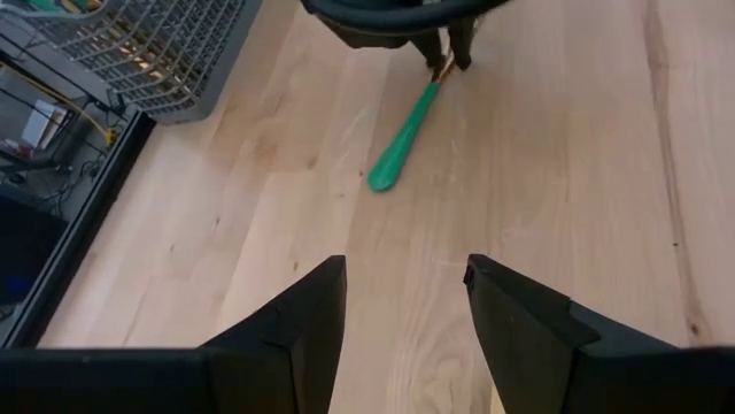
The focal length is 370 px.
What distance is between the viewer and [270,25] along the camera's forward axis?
1.457 ft

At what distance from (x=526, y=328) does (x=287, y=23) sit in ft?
1.483

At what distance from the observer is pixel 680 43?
0.767 ft

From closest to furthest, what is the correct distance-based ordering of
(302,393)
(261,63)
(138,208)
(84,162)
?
(302,393), (138,208), (261,63), (84,162)

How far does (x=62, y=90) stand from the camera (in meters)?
2.424

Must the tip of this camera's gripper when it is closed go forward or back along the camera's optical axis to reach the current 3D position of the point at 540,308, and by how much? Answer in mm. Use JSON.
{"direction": "back", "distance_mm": 38}

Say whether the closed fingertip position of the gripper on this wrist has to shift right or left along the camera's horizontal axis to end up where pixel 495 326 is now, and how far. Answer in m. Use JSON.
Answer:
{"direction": "right", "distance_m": 0.019}

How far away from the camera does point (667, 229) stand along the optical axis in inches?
7.49

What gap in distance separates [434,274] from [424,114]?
0.128 meters

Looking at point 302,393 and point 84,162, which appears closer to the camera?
point 302,393

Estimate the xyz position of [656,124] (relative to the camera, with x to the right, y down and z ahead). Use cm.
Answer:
(16.8, -5.1, 21.7)

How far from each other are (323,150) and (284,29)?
0.204 metres

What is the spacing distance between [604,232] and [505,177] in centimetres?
6.4

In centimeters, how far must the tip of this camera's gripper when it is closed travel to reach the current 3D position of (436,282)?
12.2

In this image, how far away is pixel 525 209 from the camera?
22.4 centimetres

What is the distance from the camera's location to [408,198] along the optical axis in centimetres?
26.0

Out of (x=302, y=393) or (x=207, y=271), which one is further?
(x=207, y=271)

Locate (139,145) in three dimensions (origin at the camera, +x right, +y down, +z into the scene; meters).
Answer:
(-0.272, -0.078, 0.434)

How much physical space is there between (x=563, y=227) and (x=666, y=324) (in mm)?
65

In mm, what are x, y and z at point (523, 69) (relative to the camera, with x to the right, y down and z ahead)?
(112, -104, 272)

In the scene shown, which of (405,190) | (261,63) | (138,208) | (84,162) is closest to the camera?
(405,190)

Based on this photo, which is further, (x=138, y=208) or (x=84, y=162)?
(x=84, y=162)

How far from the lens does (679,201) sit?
0.194 m

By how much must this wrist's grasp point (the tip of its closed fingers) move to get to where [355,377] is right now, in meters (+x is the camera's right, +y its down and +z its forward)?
(-0.019, 0.078, 0.108)

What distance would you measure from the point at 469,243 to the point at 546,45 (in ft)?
0.540

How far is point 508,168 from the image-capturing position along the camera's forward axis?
241mm

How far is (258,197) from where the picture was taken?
31.9cm
